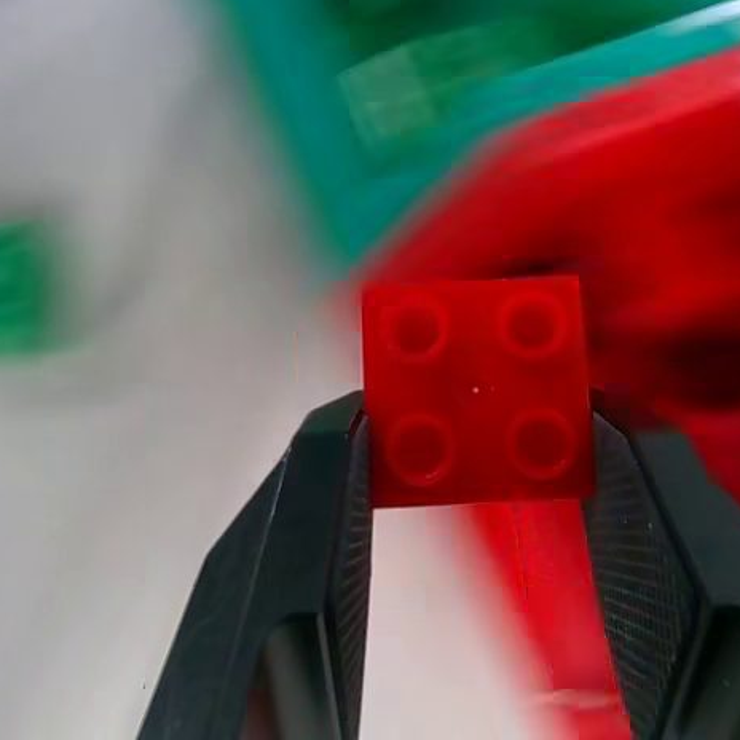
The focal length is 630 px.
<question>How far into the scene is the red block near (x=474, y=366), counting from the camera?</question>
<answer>Around 3.4 in.</answer>
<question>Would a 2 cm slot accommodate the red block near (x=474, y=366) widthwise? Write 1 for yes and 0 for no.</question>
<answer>0</answer>
